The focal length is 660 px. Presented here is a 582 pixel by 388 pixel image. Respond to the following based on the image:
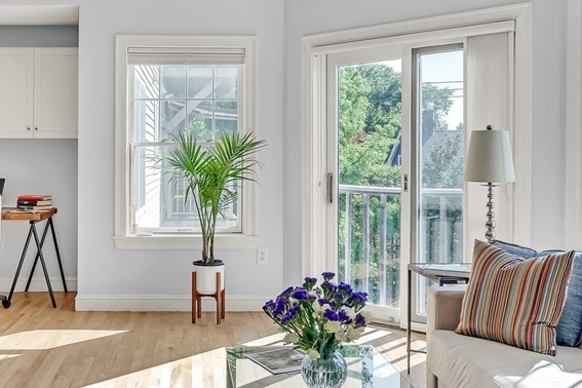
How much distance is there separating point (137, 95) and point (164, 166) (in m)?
0.60

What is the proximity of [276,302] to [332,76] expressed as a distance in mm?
3004

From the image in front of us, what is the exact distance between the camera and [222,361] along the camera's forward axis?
3.94 metres

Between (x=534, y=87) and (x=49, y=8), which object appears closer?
(x=534, y=87)

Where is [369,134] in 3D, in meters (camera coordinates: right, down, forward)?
(0.56, -0.43, 4.88)

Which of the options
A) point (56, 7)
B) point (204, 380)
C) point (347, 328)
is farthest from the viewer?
point (56, 7)

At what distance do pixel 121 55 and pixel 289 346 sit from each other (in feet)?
10.5

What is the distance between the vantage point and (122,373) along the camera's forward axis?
3680 millimetres

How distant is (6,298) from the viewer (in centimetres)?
522

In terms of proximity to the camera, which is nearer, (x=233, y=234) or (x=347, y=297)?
(x=347, y=297)

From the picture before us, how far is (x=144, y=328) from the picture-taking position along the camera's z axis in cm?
463

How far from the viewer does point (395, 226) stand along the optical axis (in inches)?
189

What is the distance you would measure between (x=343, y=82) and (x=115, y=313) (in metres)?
2.48

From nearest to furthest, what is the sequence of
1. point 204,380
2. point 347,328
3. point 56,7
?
point 347,328 → point 204,380 → point 56,7

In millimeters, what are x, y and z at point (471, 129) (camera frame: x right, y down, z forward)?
(1171, -423, 4474)

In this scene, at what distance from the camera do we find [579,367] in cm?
257

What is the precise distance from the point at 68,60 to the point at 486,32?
10.8 ft

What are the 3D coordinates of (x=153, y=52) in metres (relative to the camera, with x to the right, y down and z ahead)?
(-1.07, -1.10, 5.06)

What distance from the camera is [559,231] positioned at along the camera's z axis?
405cm

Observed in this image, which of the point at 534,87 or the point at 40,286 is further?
the point at 40,286

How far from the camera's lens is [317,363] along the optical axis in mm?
2224

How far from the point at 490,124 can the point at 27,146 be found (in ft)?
12.6

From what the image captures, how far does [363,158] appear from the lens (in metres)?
4.91
